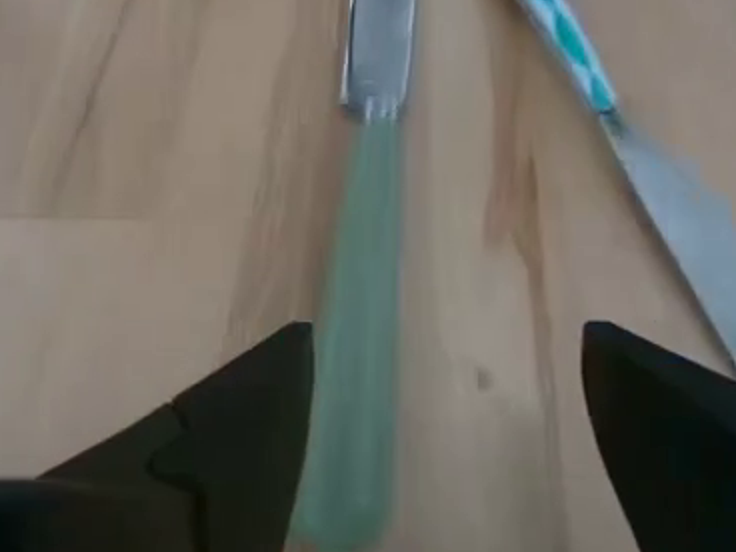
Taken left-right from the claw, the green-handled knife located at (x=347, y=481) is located 17 millimetres to the left.
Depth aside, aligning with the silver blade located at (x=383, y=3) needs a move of 10 millimetres to the left and 53 millimetres up.
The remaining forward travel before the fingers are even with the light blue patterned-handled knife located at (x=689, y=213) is 51 millimetres.
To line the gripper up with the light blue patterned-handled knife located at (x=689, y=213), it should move 63 millimetres to the right and 7 millimetres up.
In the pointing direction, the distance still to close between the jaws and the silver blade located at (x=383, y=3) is 107 millimetres.
